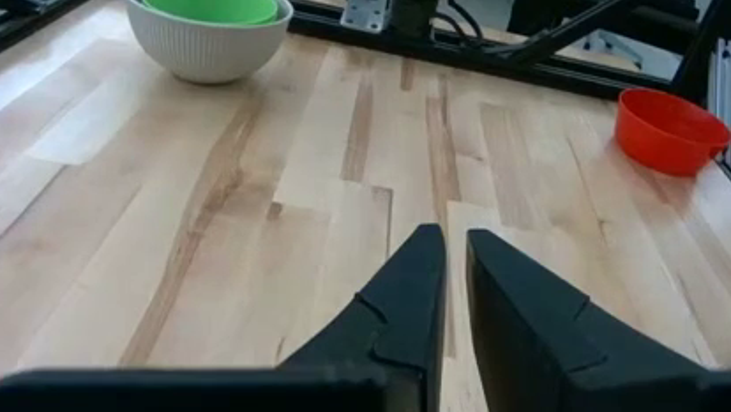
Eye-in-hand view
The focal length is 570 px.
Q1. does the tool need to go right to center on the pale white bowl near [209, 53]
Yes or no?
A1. no

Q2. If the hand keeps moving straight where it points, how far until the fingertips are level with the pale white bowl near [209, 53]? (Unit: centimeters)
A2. Around 39 centimeters forward.

